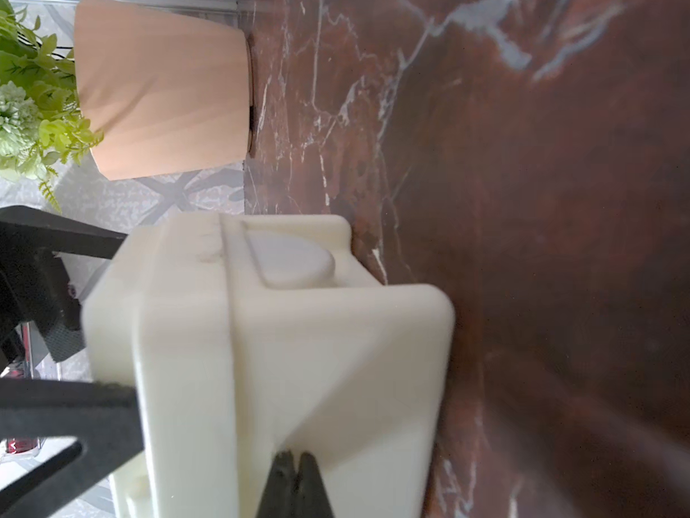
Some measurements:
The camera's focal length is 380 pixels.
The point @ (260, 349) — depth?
Roughly 3.4 inches.
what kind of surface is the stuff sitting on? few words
Reddish-brown marbled surface with pale veins
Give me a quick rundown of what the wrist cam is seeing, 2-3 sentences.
The view is turned sideways, with a cream, rounded-edge boxy object on a dark reddish-brown marbled surface and black gripper parts reaching in from the left and bottom. A peach-coloured pot with green leaves and a pale flower sits near the top left, in front of a light patterned background.
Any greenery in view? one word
Yes
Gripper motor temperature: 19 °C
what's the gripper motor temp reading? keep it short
19 °C
